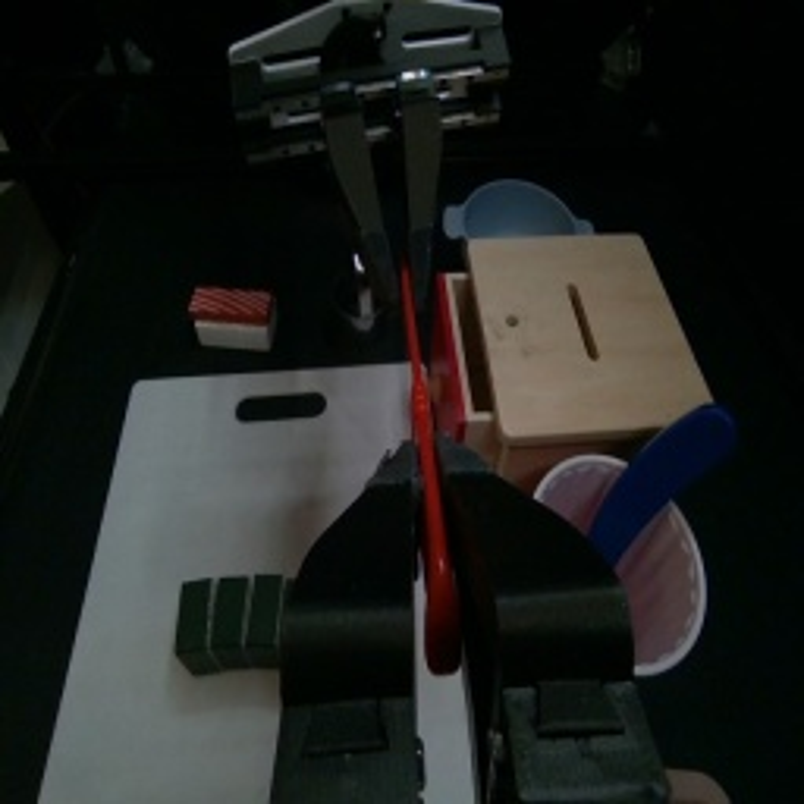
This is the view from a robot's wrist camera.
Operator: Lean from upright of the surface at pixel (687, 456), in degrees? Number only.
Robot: 20
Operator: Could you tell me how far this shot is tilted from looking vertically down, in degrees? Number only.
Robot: 38
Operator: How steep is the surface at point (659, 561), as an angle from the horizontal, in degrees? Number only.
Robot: 77
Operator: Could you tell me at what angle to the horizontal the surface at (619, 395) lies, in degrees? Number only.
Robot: 2
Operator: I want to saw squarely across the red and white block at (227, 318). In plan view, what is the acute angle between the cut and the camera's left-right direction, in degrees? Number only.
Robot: 89
